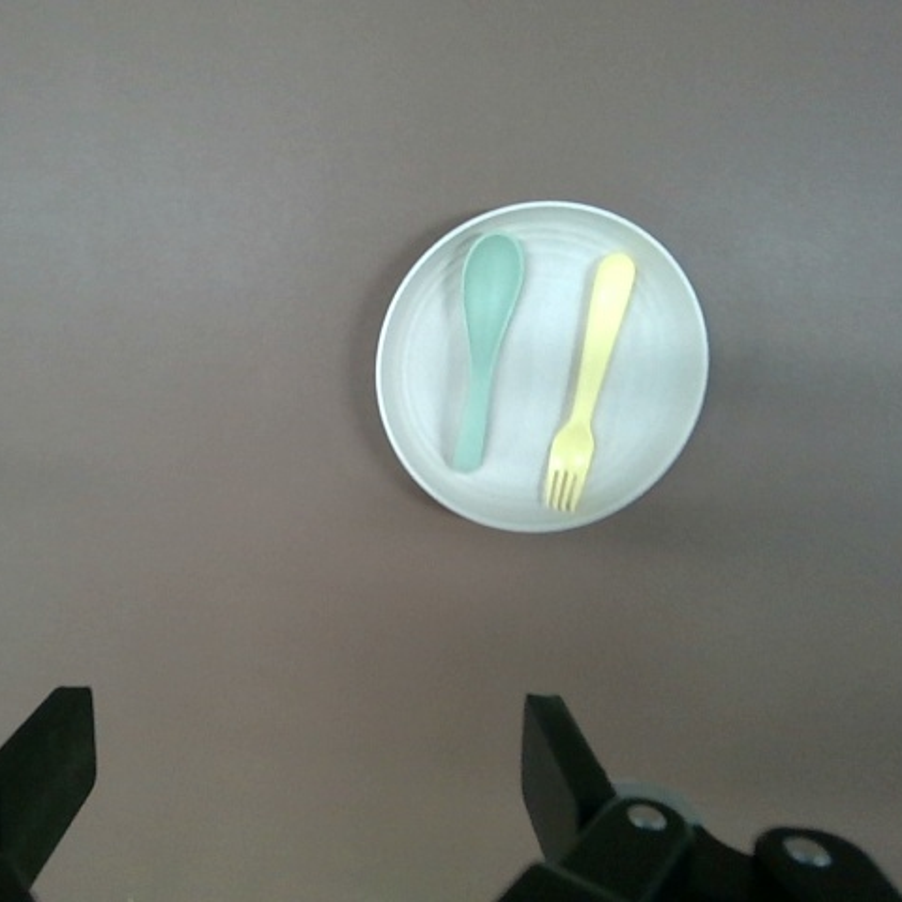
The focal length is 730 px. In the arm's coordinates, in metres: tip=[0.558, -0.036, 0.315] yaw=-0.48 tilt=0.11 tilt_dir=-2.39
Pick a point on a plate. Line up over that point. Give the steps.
Plate: at (669, 356)
Going straight down, the gripper lands at: (356, 461)
Gap right in the picture: about 0.194 m
Gap up in the picture: about 0.066 m
Picture right, in the arm's axes = (cos(yaw), sin(yaw)) = (cos(-0.48), sin(-0.48)) = (0.887, -0.462)
Picture up, in the arm's axes = (-sin(yaw), cos(yaw)) = (0.462, 0.887)
Move = gap right * picture right + gap up * picture up = 0.194 * (0.887, -0.462) + 0.066 * (0.462, 0.887) = (0.203, -0.031) m
Goal = tip + move = (0.558, -0.036) + (0.203, -0.031) = (0.761, -0.067) m
Length of the move = sqrt(0.203^2 + (-0.031)^2) = 0.205 m
Lined up before moving (within 0.02 m)? 0.205 >= 0.02, so no
